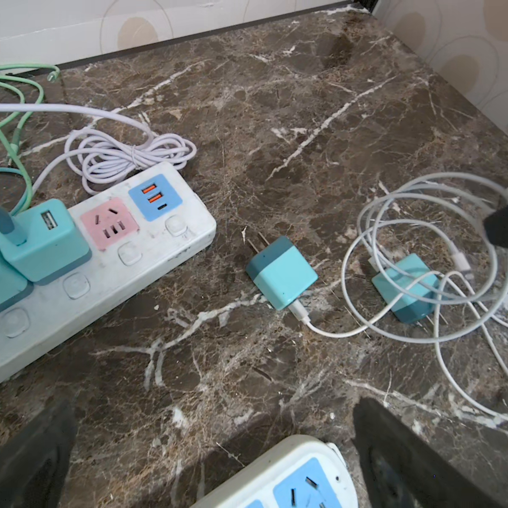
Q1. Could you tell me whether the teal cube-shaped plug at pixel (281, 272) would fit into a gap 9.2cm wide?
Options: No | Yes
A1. Yes

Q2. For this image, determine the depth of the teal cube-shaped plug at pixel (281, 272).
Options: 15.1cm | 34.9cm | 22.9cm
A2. 22.9cm

